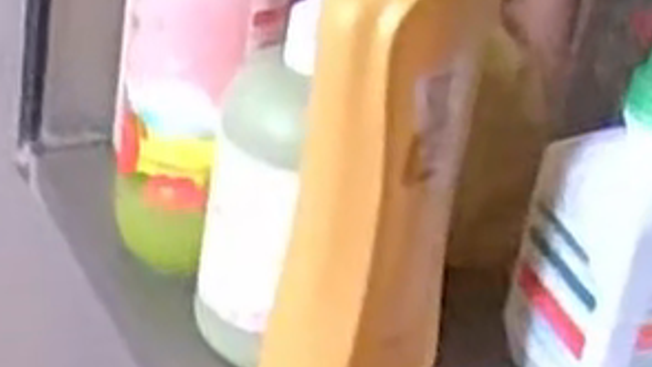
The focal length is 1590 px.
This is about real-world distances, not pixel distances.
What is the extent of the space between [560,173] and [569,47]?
8.0 centimetres

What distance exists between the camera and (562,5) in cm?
67.2

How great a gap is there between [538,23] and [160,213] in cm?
17.7

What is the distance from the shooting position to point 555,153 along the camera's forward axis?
62.4 centimetres

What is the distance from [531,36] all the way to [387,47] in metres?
0.192

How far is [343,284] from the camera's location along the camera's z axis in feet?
1.782

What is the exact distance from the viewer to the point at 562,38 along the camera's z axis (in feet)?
2.225

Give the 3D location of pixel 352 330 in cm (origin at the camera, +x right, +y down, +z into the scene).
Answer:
(0.9, 5.0, 55.0)

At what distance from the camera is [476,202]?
2.409ft

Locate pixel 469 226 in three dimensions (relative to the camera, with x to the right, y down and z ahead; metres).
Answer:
(0.065, 0.019, 0.737)

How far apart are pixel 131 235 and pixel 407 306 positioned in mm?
149

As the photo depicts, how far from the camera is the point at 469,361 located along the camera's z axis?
74.7 cm

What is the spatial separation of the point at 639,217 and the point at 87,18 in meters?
0.292

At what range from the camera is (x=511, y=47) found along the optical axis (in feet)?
2.234

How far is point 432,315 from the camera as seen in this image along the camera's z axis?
577 millimetres

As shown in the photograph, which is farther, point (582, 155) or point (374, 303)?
point (582, 155)

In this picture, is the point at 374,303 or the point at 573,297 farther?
the point at 573,297

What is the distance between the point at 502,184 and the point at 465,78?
0.196 m

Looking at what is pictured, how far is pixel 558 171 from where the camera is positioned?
62.2cm

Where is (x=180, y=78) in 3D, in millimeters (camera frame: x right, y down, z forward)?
(-57, -41, 624)
